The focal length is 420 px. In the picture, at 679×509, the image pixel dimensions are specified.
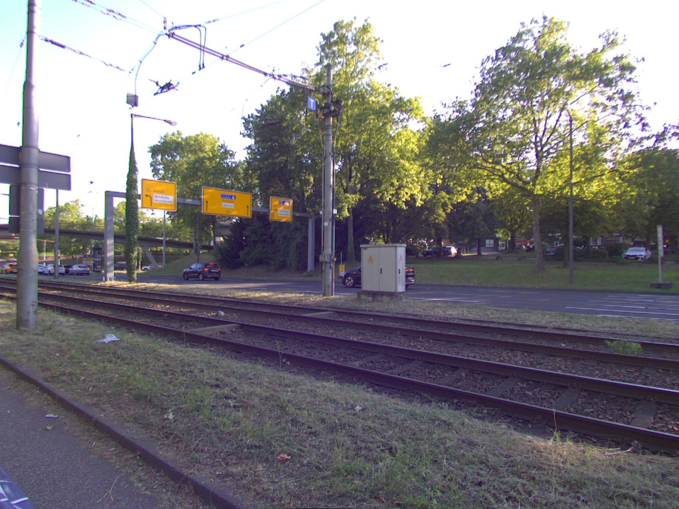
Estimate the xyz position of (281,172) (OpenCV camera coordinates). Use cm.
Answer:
(-631, -860, 4530)

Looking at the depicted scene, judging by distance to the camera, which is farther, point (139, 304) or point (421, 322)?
point (139, 304)

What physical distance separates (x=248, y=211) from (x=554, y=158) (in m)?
22.2

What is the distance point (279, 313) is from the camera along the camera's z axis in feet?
42.4

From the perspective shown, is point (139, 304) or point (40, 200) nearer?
point (40, 200)

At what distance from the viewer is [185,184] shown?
53.7 m

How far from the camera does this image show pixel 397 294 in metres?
12.8

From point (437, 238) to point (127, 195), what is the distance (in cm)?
3170

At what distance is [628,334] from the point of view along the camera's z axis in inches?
327

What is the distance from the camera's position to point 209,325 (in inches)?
389

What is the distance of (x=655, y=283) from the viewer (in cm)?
2262

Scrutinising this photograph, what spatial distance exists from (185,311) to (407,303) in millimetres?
6752

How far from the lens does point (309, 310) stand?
498 inches

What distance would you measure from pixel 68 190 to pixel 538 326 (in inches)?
413

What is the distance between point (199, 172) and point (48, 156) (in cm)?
4540

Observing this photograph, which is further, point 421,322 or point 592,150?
point 592,150

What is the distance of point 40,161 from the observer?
842 cm

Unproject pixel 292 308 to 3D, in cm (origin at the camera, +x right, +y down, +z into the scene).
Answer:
(-148, 163, 1313)

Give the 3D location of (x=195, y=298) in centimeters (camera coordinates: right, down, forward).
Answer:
(-600, 179, 1739)

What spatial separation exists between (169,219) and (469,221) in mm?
52551

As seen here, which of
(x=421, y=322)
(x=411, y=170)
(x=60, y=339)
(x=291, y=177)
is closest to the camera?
(x=60, y=339)

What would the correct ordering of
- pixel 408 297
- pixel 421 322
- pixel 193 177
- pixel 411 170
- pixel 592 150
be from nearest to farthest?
pixel 421 322
pixel 408 297
pixel 592 150
pixel 411 170
pixel 193 177

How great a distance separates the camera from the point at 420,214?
49.7 metres
